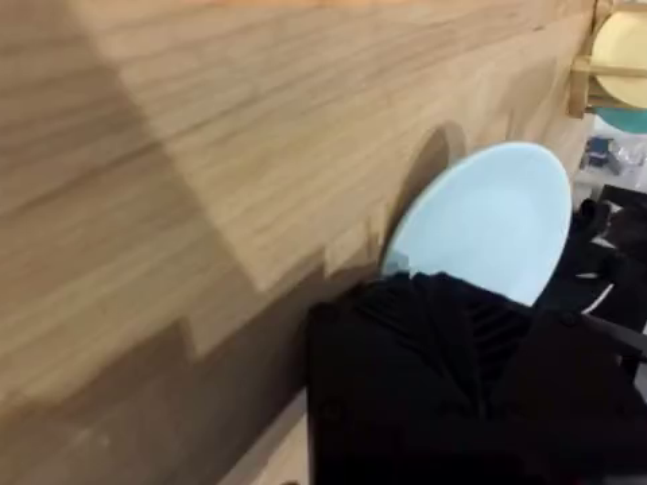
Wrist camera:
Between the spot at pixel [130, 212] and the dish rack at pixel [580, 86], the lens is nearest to the spot at pixel [130, 212].
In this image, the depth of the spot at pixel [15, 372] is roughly 7.5 cm.
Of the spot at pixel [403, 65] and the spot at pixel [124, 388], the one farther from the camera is the spot at pixel [403, 65].
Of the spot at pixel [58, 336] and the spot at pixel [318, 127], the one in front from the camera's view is the spot at pixel [58, 336].
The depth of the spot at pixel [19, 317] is 7.3 cm.
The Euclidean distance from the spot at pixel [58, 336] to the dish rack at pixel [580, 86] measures 58.1 cm.
